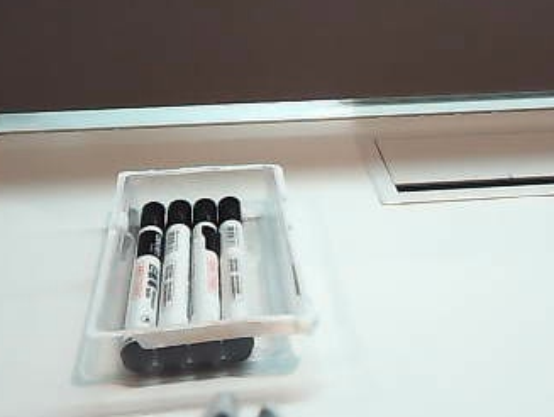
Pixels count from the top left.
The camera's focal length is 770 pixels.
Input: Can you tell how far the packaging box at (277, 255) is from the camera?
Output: Its depth is about 44.1 cm.
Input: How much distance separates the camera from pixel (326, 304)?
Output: Depth: 42.2 cm.
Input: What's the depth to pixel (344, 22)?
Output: I'd estimate 59.3 cm.
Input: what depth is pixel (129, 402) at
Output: 36.2 cm from the camera.
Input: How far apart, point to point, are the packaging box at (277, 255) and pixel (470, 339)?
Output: It comes to 11.6 cm.
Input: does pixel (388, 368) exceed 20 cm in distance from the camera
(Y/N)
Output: Y
